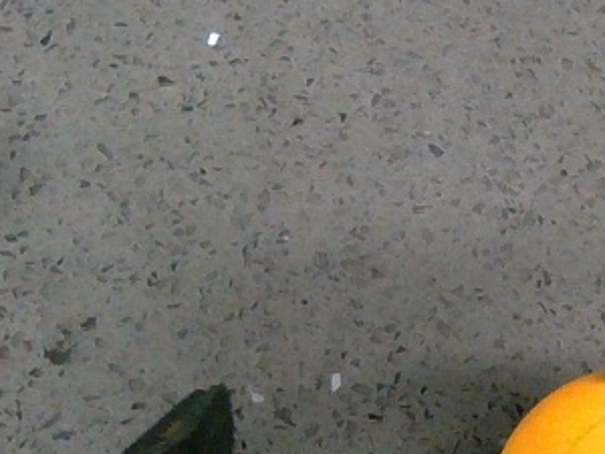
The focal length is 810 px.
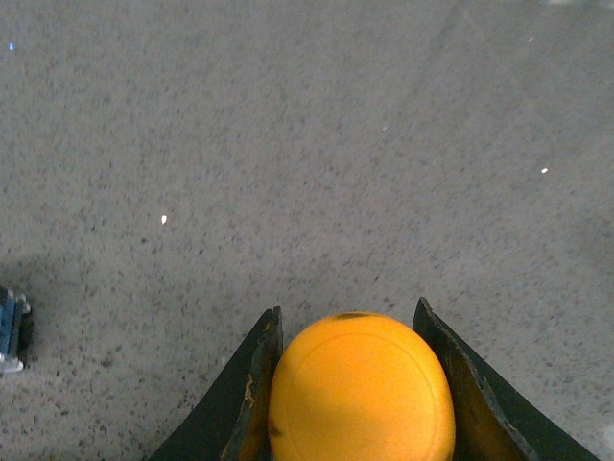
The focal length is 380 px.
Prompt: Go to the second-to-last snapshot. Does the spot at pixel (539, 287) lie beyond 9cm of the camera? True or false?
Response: True.

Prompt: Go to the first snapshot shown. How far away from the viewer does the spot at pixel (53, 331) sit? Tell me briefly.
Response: 16.1cm, roughly.

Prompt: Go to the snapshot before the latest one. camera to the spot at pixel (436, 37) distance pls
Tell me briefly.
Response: Depth: 20.4cm.

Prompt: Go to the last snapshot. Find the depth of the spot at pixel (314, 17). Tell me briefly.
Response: The spot at pixel (314, 17) sits about 37.4cm away.

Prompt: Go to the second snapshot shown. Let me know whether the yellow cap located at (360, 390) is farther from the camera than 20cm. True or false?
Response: False.

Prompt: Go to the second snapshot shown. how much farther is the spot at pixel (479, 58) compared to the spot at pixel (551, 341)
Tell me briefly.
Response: My estimate is 16.8cm.

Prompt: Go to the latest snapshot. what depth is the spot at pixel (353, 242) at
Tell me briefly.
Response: It's roughly 23.7cm from the lens.

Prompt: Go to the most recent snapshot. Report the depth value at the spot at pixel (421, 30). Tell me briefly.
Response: Roughly 40.3cm from the viewpoint.

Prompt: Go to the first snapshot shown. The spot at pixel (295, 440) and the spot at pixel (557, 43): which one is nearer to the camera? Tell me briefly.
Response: The spot at pixel (295, 440) is nearer.

